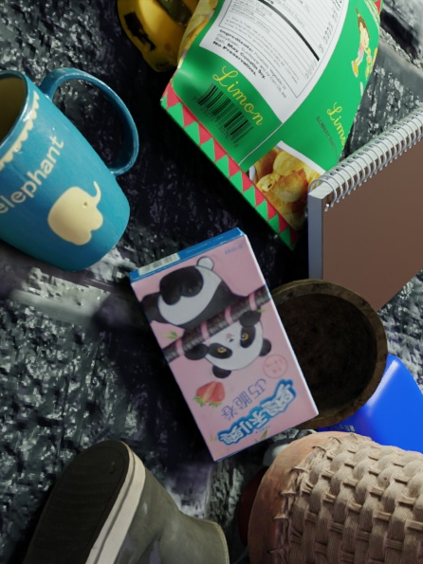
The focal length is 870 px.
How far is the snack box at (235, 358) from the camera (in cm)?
63.5
